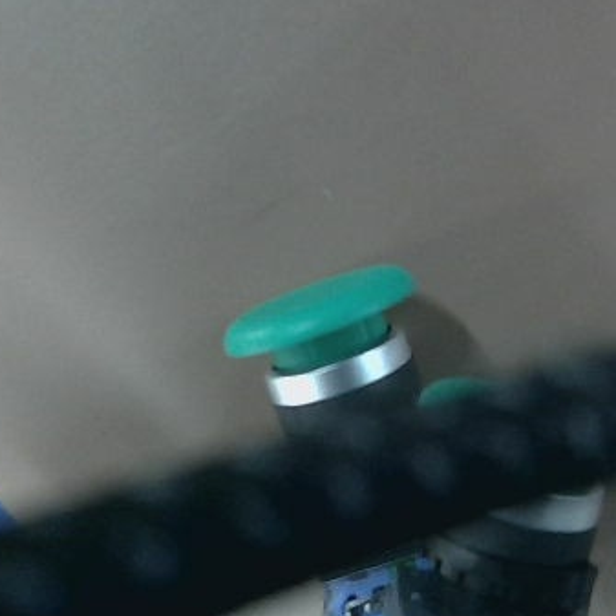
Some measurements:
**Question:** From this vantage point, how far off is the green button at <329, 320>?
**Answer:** roughly 15.8 centimeters

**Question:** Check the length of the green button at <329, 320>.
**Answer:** roughly 3.7 centimeters

